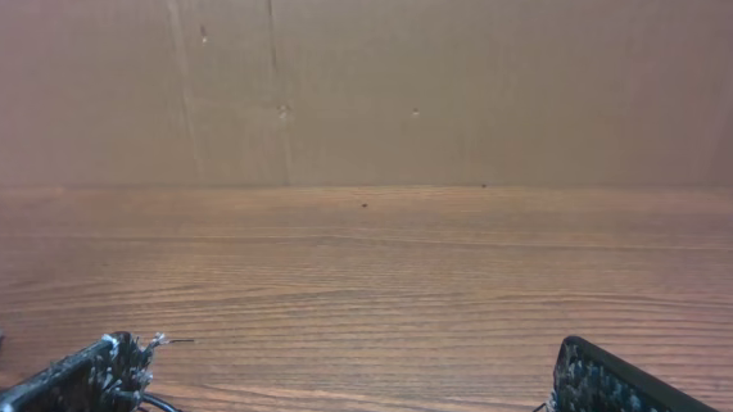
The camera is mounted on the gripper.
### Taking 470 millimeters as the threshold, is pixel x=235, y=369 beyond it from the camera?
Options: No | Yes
No

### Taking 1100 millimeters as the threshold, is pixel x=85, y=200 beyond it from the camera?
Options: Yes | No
No

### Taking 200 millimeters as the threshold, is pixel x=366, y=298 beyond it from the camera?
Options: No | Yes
Yes

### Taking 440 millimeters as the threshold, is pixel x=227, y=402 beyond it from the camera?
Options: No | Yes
No

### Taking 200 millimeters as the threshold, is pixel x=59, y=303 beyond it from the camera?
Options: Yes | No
Yes

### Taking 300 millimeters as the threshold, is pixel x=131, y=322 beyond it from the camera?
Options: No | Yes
Yes

